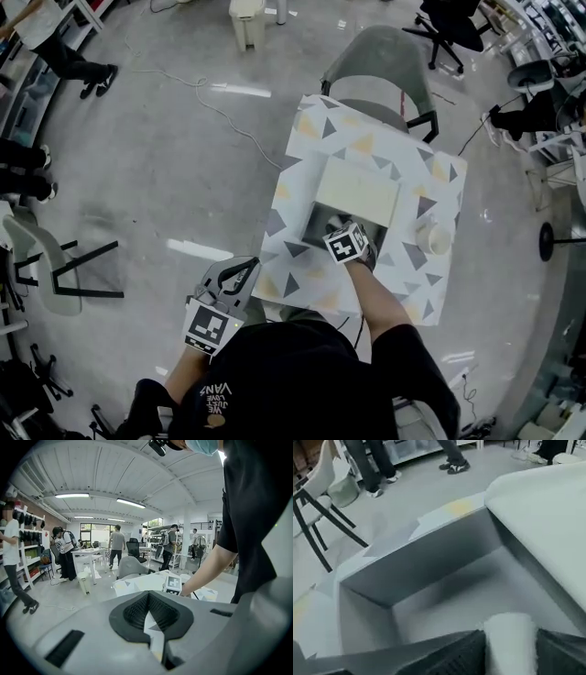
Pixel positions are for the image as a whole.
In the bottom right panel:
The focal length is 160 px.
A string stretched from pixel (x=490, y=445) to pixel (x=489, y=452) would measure 37 centimetres.
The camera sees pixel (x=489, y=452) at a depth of 217 centimetres.
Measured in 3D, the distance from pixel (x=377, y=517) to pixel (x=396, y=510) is 20 centimetres.
